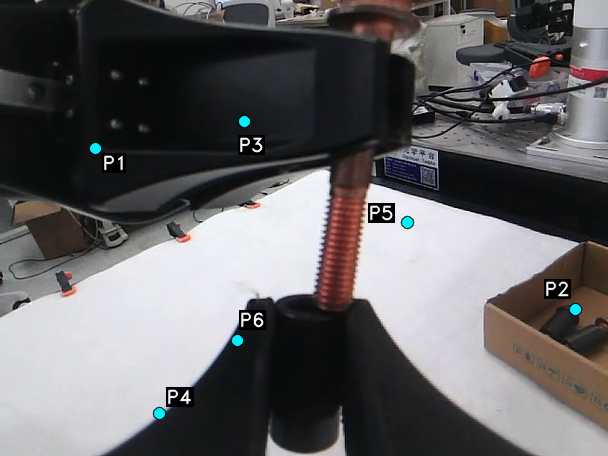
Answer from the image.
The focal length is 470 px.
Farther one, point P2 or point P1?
point P2
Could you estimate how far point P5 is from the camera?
~650 mm
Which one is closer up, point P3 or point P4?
point P3
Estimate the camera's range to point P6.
~99 mm
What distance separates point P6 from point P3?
~47 mm
